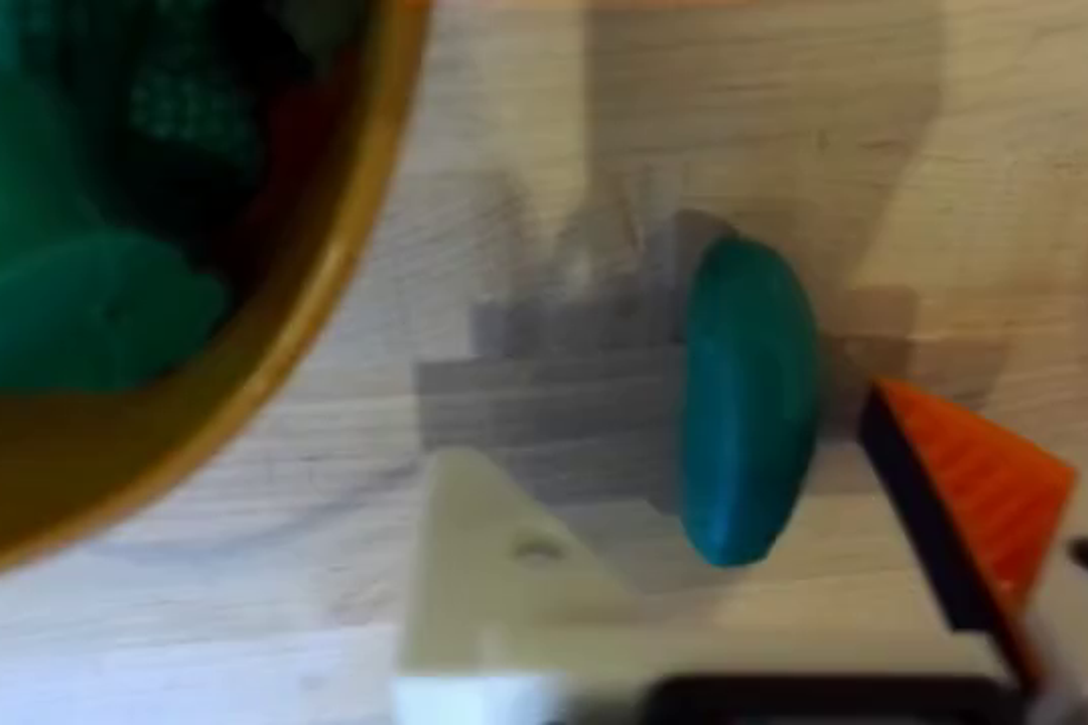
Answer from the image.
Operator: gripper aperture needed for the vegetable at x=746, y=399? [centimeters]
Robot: 2.9cm.
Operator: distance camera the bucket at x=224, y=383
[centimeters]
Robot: 6.8cm.
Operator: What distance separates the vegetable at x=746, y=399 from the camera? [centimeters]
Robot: 15.1cm.
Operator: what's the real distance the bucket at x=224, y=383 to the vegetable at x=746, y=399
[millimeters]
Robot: 108mm.
